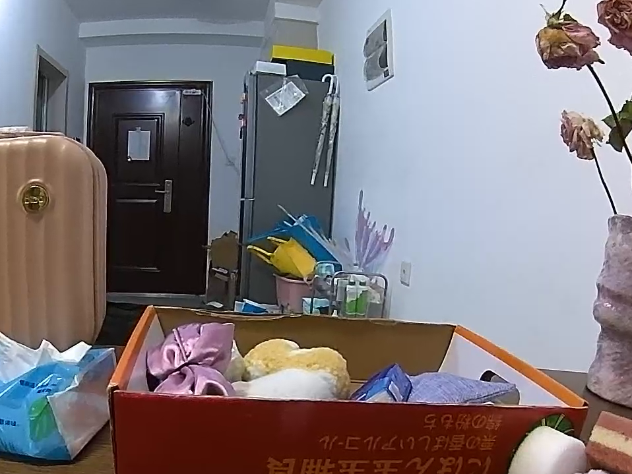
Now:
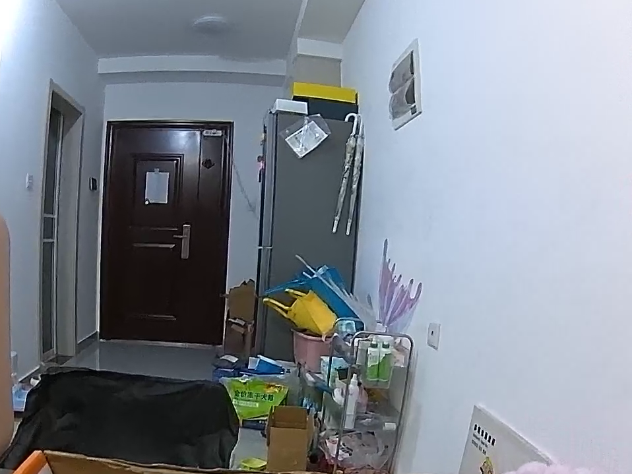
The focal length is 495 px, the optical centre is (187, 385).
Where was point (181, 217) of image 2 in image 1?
[163, 173]
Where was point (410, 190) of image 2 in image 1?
[383, 146]
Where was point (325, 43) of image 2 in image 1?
[302, 7]
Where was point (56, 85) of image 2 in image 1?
[42, 50]
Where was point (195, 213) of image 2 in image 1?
[176, 169]
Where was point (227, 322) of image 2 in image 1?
[210, 271]
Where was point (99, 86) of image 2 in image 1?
[81, 49]
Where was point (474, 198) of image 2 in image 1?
[439, 153]
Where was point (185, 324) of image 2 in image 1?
[169, 275]
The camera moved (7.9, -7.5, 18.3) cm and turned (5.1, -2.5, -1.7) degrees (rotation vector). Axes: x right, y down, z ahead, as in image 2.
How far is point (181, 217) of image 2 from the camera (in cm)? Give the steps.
Same point in image 1: (163, 173)
Lens distortion: too large to triangulate
Depth: about 433.8 cm
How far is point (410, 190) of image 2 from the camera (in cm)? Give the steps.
Same point in image 1: (383, 146)
Lens distortion: too large to triangulate
Depth: about 177.4 cm
